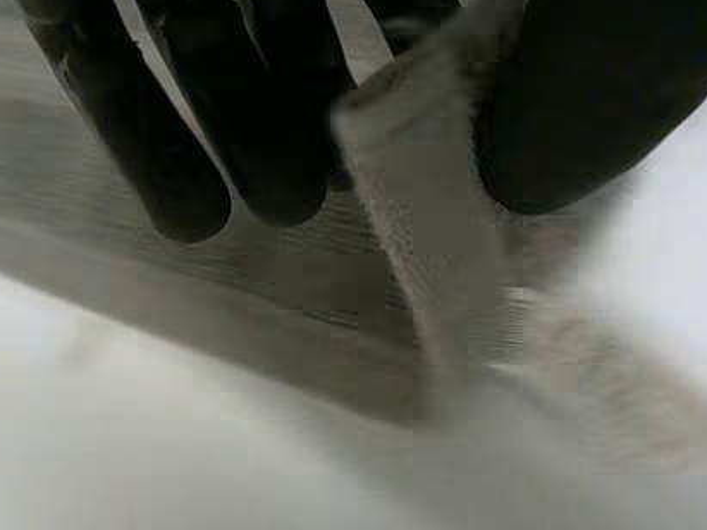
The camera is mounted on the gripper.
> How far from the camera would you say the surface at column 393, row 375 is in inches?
9.0
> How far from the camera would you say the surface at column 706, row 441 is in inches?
7.7
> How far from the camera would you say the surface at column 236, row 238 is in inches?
10.0
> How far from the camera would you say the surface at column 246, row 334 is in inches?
9.7
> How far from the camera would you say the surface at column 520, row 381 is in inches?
8.5
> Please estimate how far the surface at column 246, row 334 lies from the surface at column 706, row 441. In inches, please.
6.0
